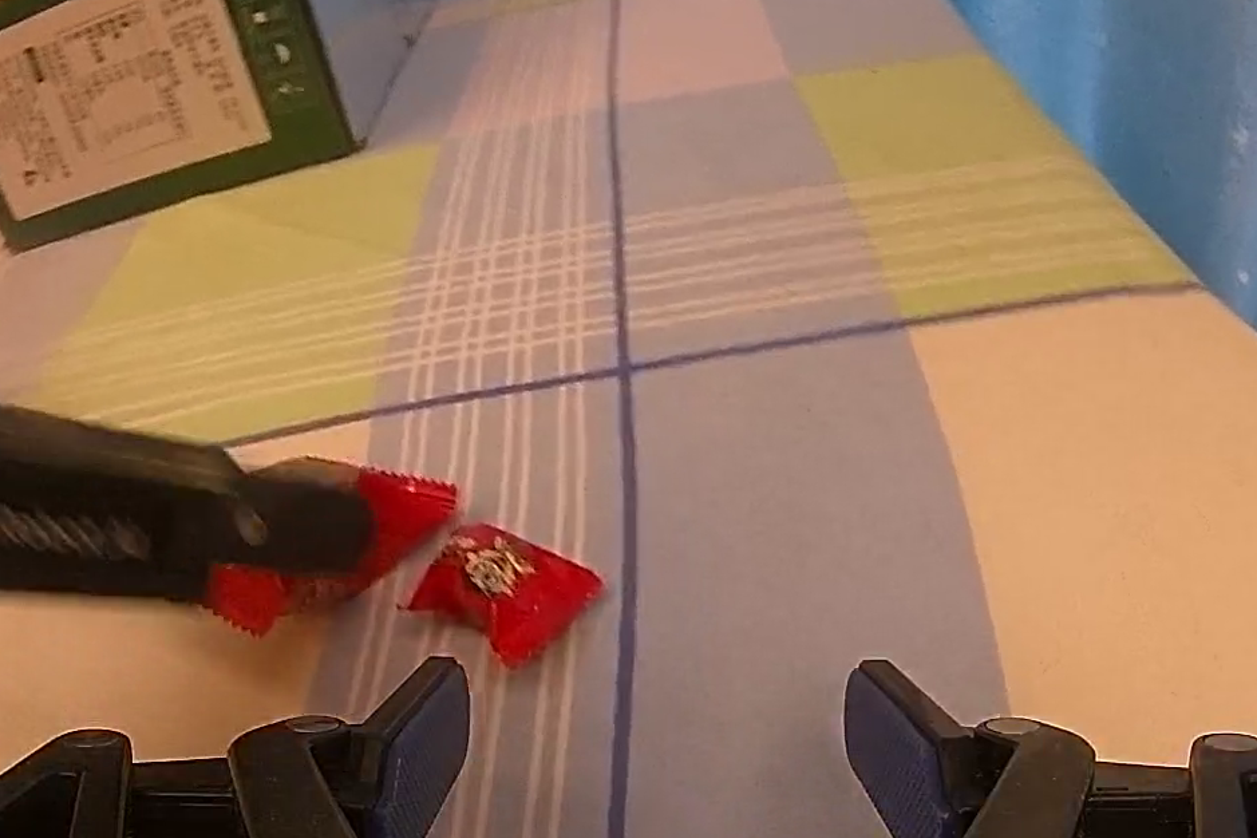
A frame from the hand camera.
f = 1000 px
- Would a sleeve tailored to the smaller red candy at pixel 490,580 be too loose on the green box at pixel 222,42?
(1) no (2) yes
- 1
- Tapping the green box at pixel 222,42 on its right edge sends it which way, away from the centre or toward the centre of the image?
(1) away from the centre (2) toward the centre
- 1
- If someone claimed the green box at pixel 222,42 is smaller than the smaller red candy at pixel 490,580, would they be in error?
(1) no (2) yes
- 2
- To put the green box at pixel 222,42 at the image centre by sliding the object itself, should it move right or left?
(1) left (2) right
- 2
